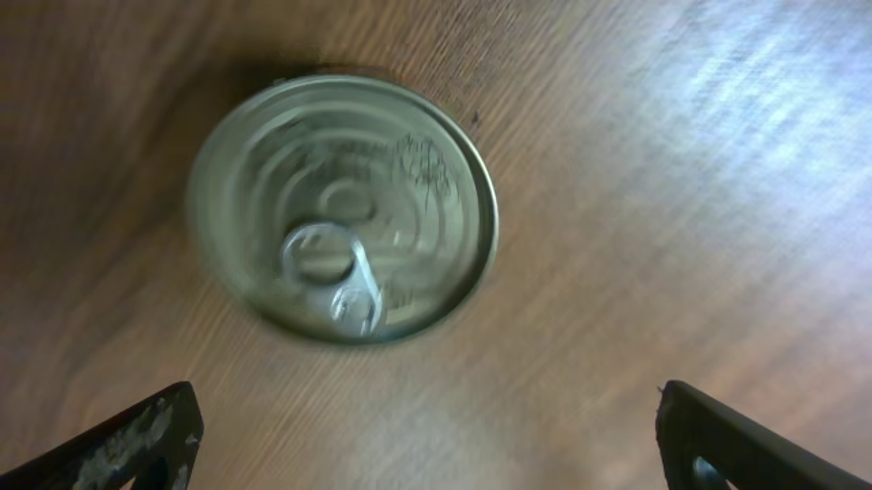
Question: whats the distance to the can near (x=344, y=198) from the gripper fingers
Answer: It measures 5.4 cm.

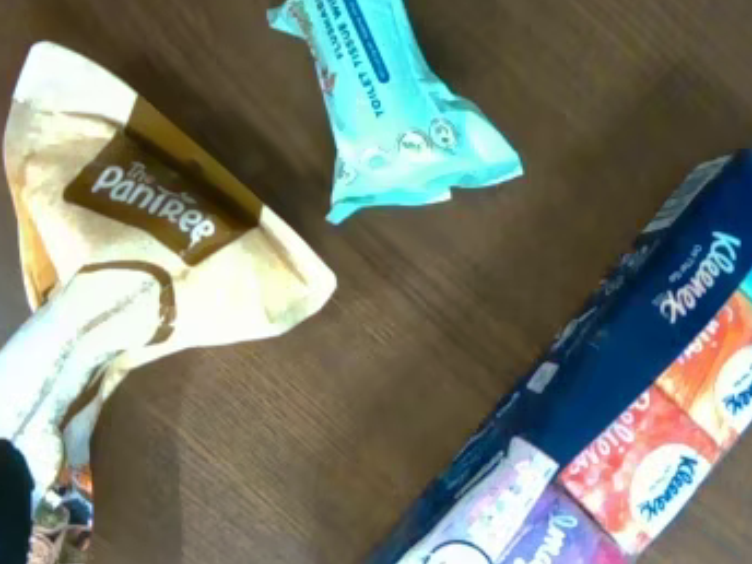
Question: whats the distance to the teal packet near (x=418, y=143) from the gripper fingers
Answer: It measures 20.0 cm.

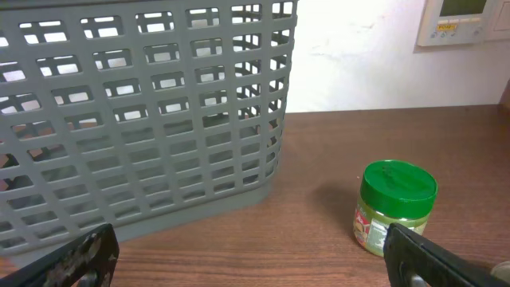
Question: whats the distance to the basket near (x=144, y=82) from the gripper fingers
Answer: It measures 16.6 cm.

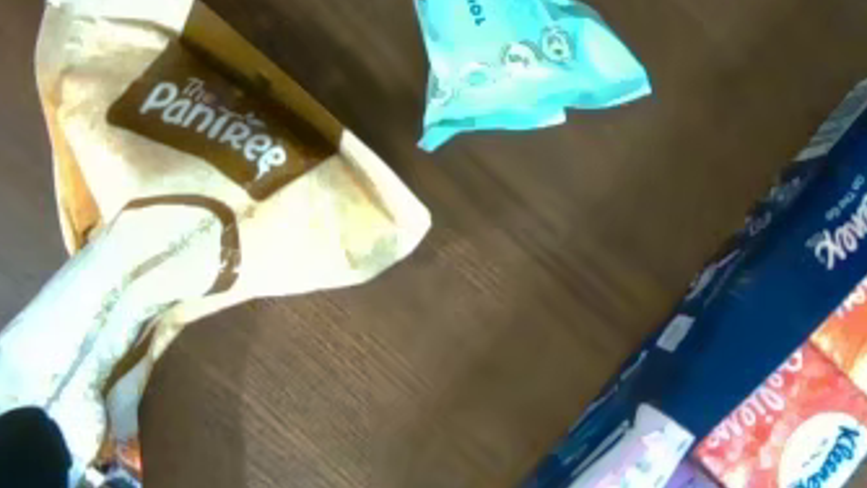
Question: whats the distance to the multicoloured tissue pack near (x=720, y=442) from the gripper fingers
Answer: It measures 19.0 cm.

